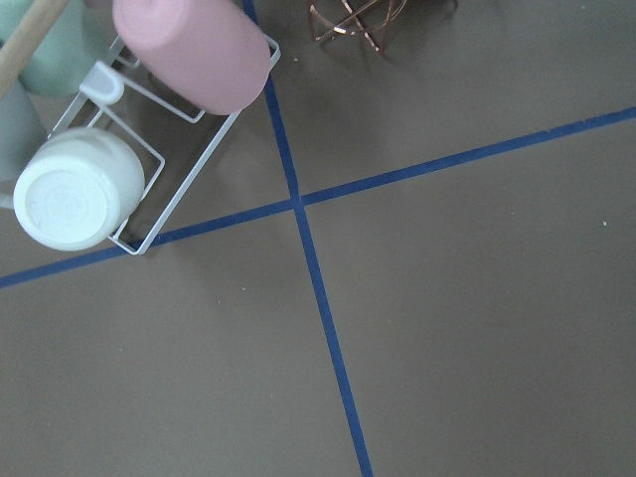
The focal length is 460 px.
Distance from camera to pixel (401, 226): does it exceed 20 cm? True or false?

true

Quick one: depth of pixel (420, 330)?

42.0 cm

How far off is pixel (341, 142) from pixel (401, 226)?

9.5 cm

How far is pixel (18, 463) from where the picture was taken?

43.1 cm

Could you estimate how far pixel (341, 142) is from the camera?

42.6 cm

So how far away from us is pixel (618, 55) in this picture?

41.7 cm

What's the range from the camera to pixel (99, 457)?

42.9 cm

